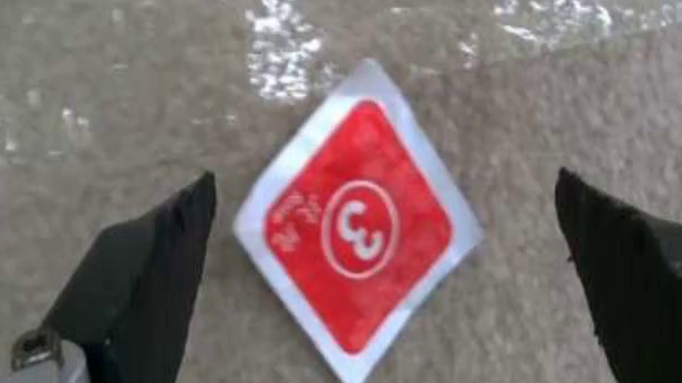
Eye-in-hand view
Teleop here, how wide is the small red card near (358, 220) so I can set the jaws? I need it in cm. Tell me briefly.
The small red card near (358, 220) has a width of 5.6 cm.
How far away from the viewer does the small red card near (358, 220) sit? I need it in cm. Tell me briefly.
The depth of the small red card near (358, 220) is 16.0 cm.
